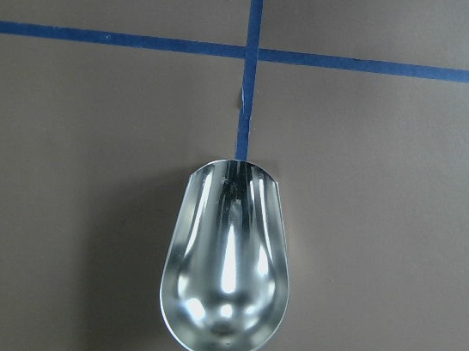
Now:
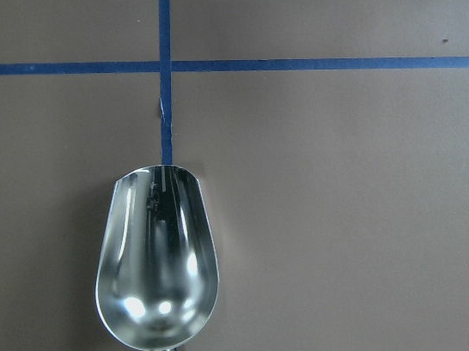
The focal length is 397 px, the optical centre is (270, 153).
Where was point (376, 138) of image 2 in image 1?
[466, 159]
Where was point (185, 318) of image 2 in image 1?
[247, 326]
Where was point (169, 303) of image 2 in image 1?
[231, 306]
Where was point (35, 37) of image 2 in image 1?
[114, 3]
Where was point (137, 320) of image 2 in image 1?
[198, 322]
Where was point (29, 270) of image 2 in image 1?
[84, 253]
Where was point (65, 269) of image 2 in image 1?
[122, 255]
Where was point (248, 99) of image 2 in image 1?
[336, 99]
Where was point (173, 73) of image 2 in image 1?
[259, 62]
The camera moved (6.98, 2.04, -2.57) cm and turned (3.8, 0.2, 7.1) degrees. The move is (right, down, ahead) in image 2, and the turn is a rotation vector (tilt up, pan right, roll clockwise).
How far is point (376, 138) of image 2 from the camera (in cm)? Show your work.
Match in image 1: (466, 159)
Lens distortion: small
Without the rotation = (466, 159) rotated by (-3.8, -0.2, -7.1) degrees = (465, 161)
Parallax in x = 465 − 376 = 89 px
Pixels from centre = 465 − 270 = 195 px
Depth = (focal length × move right − pixels from centre × move ahead) / parallax = (397 × 6.98 − 195 × (-2.57)) / 89 = (2771.06 − (-501.15)) / 89 = 3272.21 / 89 = 36.8 cm
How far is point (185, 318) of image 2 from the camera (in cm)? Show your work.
Match in image 1: (247, 326)
Lens distortion: small
Without the rotation = (247, 326) rotated by (-3.8, -0.2, -7.1) degrees = (269, 360)
Parallax in x = 269 − 185 = 84 px
Pixels from centre = 269 − 270 = -1 px
Depth = (focal length × move right − pixels from centre × move ahead) / parallax = (397 × 6.98 − (-1) × (-2.57)) / 84 = (2771.06 − 2.57) / 84 = 2768.49 / 84 = 33.0 cm
